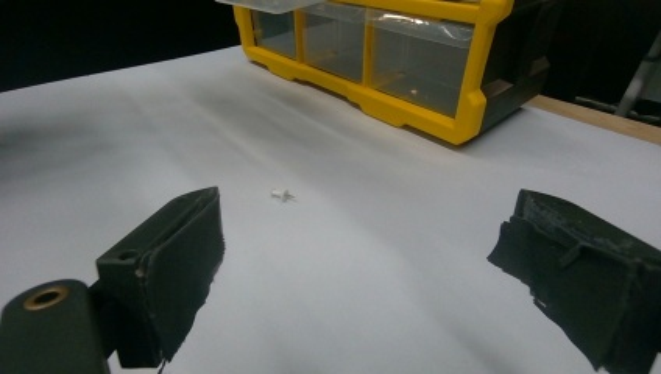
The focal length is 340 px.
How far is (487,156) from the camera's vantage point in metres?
0.306

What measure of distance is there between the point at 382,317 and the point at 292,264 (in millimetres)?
65

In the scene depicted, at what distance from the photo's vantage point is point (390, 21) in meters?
0.306

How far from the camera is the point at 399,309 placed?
18.6 centimetres

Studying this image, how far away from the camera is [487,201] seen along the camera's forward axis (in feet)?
0.839

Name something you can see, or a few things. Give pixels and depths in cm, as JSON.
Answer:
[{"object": "table", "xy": [362, 234], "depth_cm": 23.3}]

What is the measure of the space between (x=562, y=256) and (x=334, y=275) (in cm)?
15.1

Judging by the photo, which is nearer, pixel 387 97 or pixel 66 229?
pixel 66 229

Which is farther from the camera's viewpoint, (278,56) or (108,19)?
(108,19)

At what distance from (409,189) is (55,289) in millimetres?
239

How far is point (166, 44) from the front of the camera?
0.796m

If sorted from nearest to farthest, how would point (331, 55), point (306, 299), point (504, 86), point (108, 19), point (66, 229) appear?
point (306, 299) → point (66, 229) → point (504, 86) → point (331, 55) → point (108, 19)

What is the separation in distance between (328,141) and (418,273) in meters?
0.173

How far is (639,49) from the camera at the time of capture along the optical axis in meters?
1.283

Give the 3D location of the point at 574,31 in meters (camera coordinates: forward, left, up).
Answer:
(1.373, -1.000, 0.631)

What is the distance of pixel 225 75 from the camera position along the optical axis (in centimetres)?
49.6

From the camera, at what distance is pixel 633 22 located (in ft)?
4.186

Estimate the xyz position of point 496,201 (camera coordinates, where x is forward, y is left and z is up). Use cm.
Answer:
(25.5, -12.6, -1.2)
